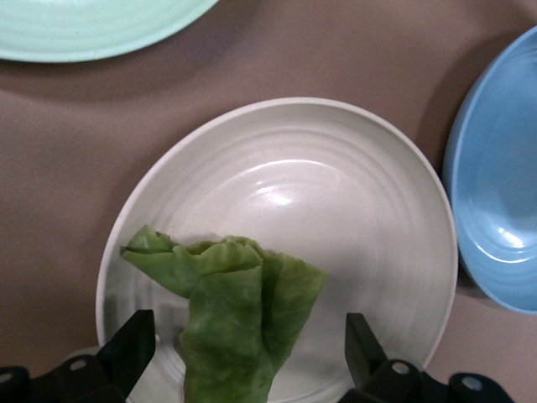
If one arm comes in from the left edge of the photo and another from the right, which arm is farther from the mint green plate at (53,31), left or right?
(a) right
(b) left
(a)
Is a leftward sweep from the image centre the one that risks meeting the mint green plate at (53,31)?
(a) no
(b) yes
(b)
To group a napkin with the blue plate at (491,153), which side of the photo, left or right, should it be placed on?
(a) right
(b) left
(a)
